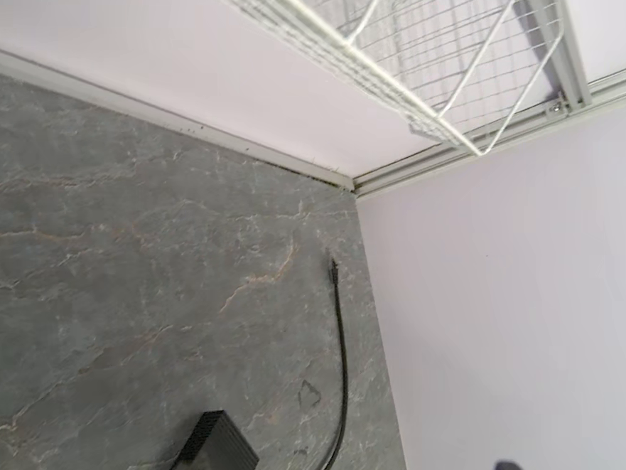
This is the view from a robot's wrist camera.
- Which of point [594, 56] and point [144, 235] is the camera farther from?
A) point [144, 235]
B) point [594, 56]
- B
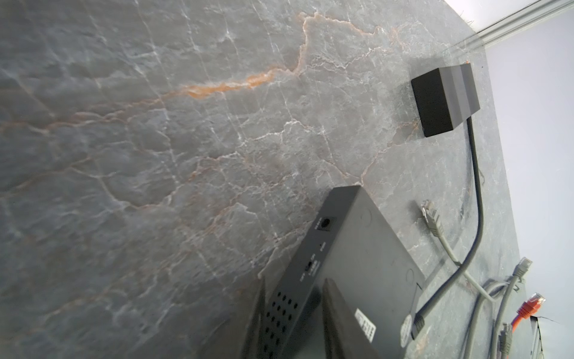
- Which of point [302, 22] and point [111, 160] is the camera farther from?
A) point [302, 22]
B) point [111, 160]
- A
